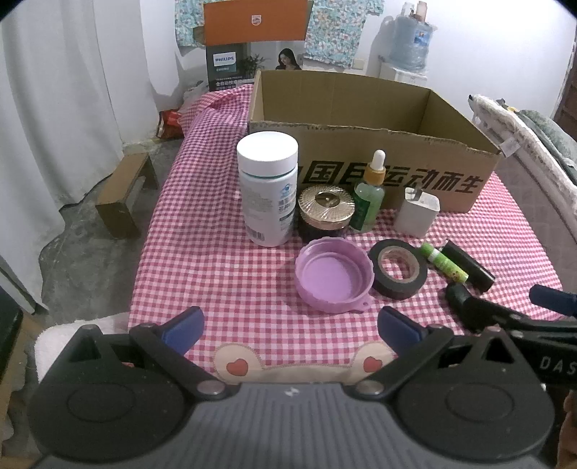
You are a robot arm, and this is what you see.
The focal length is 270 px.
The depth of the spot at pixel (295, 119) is 43.9 cm.
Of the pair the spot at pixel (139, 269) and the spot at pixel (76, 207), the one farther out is the spot at pixel (76, 207).
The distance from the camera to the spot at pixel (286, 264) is 26.9 cm.
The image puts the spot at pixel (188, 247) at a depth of 27.8 cm.
